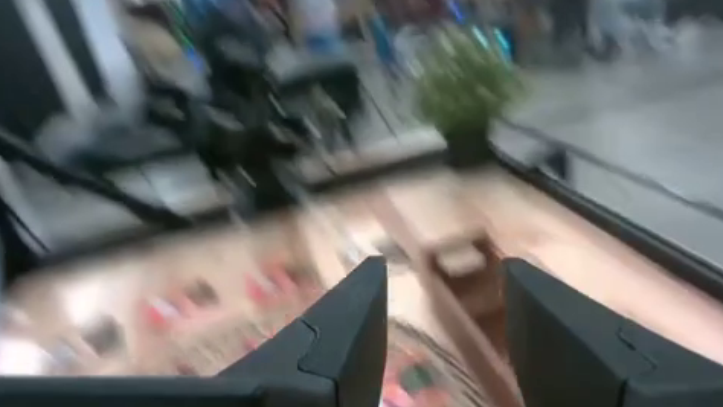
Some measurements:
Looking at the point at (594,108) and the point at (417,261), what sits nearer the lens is the point at (417,261).
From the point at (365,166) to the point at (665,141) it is two hundred seventy-two centimetres.
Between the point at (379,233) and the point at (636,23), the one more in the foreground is the point at (379,233).
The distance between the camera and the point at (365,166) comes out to eighty-four centimetres.
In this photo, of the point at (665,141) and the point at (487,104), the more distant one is the point at (665,141).
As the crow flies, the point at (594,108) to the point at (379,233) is three hundred forty-five centimetres.
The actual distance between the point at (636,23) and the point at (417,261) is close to four hundred eighty-five centimetres.
